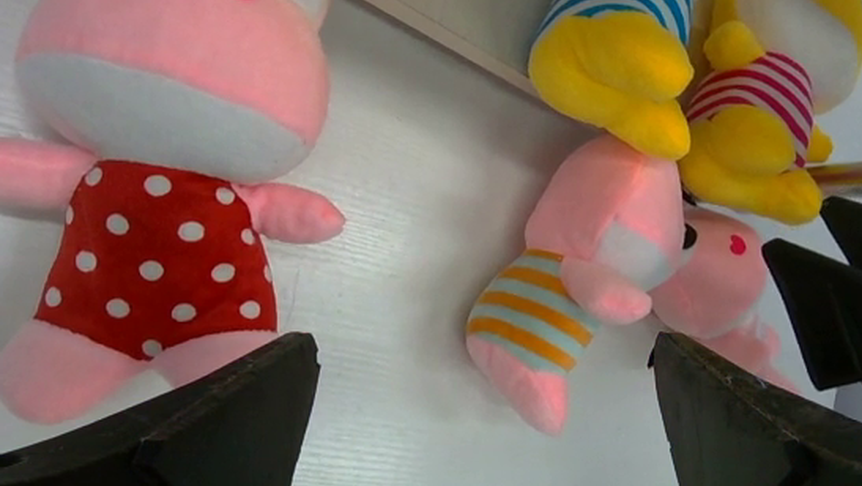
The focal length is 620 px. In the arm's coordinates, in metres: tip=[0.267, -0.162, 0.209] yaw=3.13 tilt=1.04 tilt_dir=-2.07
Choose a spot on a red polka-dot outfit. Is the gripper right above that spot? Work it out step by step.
Red polka-dot outfit: at (159, 267)
Spot straight below the gripper: (281, 309)
Error right in the image ≈ -0.047 m
Error up in the image ≈ 0.018 m
Image right, in the arm's axes = (cos(yaw), sin(yaw)) = (cos(3.13), sin(3.13)) = (-1.000, 0.012)
Image up, in the arm's axes = (-sin(yaw), cos(yaw)) = (-0.012, -1.000)
Move = error right × image right + error up × image up = -0.047 × (-1.000, 0.012) + 0.018 × (-0.012, -1.000) = (0.047, -0.019) m
New position = tip + move = (0.267, -0.162) + (0.047, -0.019) = (0.314, -0.181) m
Distance to move = √(0.047² + (-0.019)²) = 0.051 m
Lined up (within 0.02 m)? 0.051 ≥ 0.02, so no
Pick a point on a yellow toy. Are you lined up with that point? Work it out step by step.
Yellow toy: at (790, 22)
Spot straight below the gripper: (281, 309)
Error right in the image ≈ 0.283 m
Error up in the image ≈ 0.165 m
Image right, in the arm's axes = (cos(yaw), sin(yaw)) = (cos(3.13), sin(3.13)) = (-1.000, 0.012)
Image up, in the arm's axes = (-sin(yaw), cos(yaw)) = (-0.012, -1.000)
Move = error right × image right + error up × image up = 0.283 × (-1.000, 0.012) + 0.165 × (-0.012, -1.000) = (-0.285, -0.162) m
New position = tip + move = (0.267, -0.162) + (-0.285, -0.162) = (-0.018, -0.324) m
Distance to move = √((-0.285)² + (-0.162)²) = 0.328 m
Lined up (within 0.02 m)? 0.328 ≥ 0.02, so no
